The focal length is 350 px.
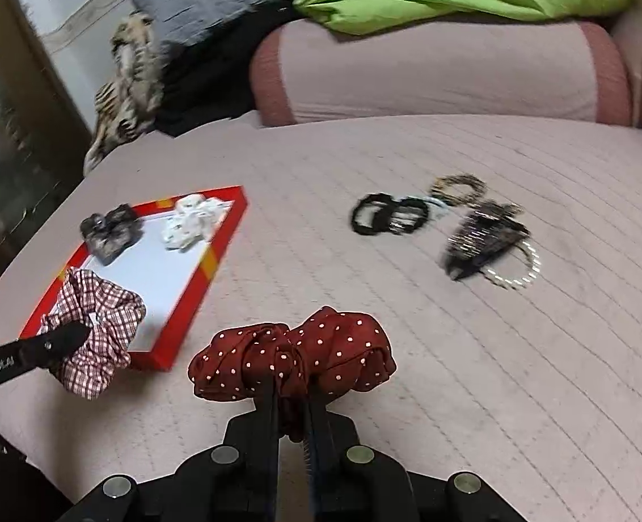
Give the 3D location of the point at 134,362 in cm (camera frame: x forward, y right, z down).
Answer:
(27.5, -16.9, 9.1)

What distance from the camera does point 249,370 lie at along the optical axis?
130 mm

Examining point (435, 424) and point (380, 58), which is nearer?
point (435, 424)

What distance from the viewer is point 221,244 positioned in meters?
0.380

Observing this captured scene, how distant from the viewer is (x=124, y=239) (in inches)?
17.02

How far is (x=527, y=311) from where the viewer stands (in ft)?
0.813

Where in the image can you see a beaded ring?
(458,188)

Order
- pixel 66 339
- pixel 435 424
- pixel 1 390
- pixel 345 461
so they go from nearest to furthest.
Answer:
pixel 345 461 < pixel 66 339 < pixel 435 424 < pixel 1 390

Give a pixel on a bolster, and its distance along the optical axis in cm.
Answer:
[438, 74], 54.5 cm

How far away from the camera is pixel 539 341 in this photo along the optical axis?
0.226 m

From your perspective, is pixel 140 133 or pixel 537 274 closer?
pixel 537 274

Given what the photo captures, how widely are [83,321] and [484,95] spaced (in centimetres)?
67.0

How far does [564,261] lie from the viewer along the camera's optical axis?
272mm

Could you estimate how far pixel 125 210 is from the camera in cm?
43.8

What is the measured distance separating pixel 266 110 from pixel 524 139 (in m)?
0.514

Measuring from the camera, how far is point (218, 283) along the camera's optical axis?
35.4 cm

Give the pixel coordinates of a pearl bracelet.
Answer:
(537, 264)

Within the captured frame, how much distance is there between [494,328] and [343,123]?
476 millimetres

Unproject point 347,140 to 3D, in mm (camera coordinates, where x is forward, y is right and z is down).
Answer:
(537, 46, -194)

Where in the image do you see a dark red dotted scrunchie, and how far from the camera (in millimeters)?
(291, 352), 131 millimeters

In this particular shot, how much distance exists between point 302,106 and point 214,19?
0.355 meters
